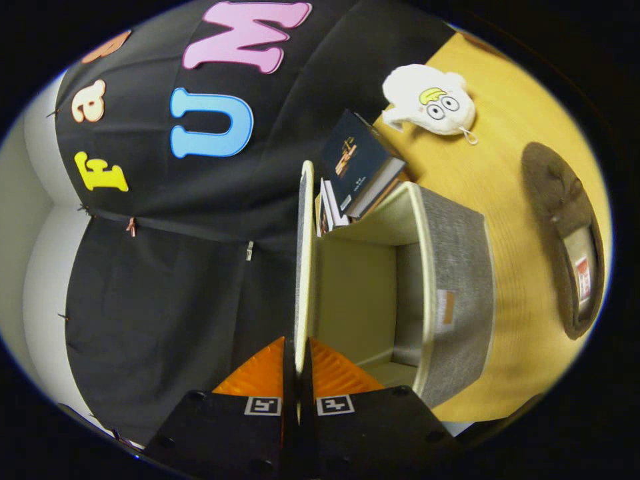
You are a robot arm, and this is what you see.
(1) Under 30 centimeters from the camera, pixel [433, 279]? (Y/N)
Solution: Y.
